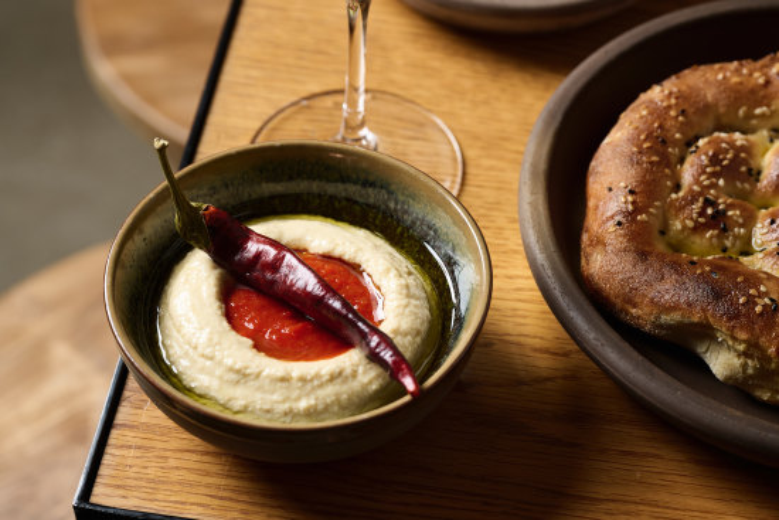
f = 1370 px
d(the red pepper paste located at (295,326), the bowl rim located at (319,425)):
51 millimetres
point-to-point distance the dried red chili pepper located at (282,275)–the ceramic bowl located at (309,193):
50 millimetres
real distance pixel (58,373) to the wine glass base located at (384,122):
185 millimetres
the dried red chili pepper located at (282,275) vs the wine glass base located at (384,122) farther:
the wine glass base
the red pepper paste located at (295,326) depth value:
442 millimetres
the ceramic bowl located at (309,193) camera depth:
485 millimetres
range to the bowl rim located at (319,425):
400 millimetres
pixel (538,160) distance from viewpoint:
494 millimetres
